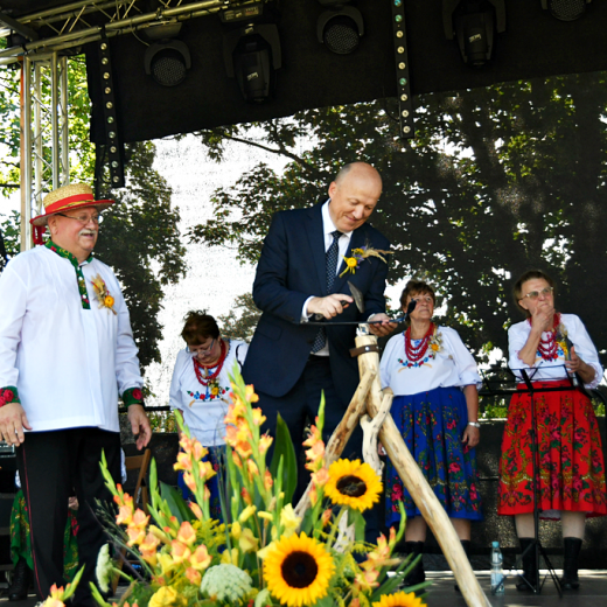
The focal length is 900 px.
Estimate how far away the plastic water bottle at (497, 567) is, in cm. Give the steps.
Endpoints: (495, 540), (497, 595)
True size ≈ 26.7 cm
Size in the image = √((497 - 495)² + (595 - 540)²) = 55 px
Depth = focal length · true size / size in the image = 900 · 26.7 / 55 = 436.9 cm
